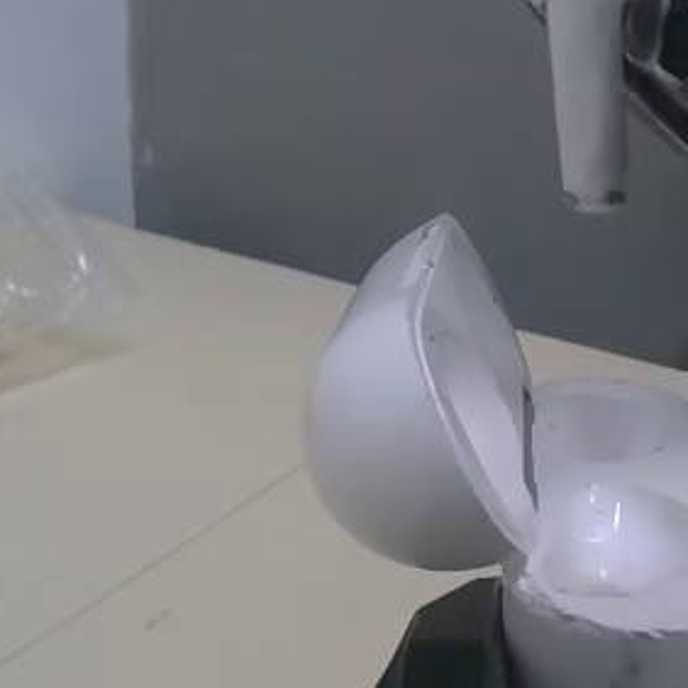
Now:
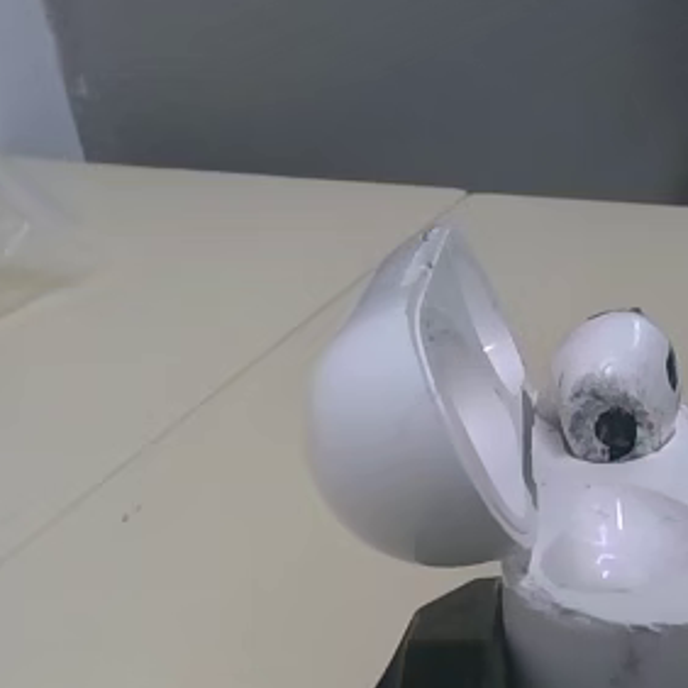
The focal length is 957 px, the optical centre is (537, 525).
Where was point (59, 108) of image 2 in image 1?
[123, 175]
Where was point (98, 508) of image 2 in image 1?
[120, 592]
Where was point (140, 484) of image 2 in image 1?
[163, 572]
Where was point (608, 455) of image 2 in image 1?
moved
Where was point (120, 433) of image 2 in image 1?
[148, 515]
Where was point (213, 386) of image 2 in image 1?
[243, 481]
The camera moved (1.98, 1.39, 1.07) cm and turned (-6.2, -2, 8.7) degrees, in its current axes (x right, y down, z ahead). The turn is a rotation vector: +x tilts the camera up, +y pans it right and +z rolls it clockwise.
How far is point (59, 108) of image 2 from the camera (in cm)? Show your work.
Same point in image 1: (123, 175)
Lens distortion: too large to triangulate
Depth by eye ≈ 78.1 cm
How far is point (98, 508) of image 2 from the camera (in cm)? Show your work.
Same point in image 1: (120, 592)
Lens distortion: small
Corrected for the turn = (120, 592) rotated by (6.2, 2, -8.7) degrees = (168, 547)
Parallax in x = 168 - 98 = 70 px
Pixels from centre = 168 - 537 = -369 px
Depth = (focal length · move right - pixels from centre · move ahead) / parallax = (957 · 1.98 - (-369) · 1.07) / 70 = (1894.86 - (-394.83)) / 70 = 2289.69 / 70 = 32.7 cm
